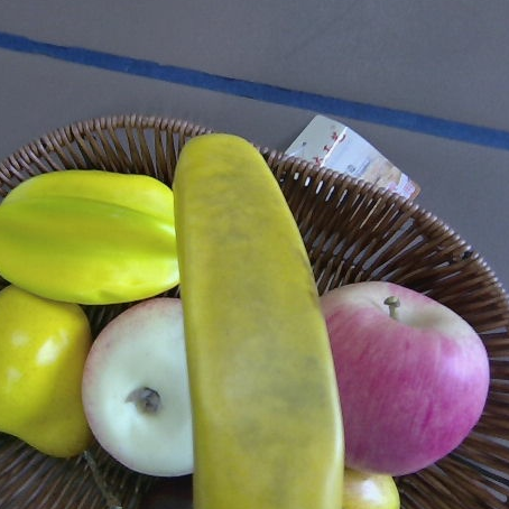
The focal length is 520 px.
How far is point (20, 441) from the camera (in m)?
0.285
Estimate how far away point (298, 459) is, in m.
0.080
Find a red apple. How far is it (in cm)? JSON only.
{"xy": [412, 367], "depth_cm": 19.9}
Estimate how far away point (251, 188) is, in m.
0.113
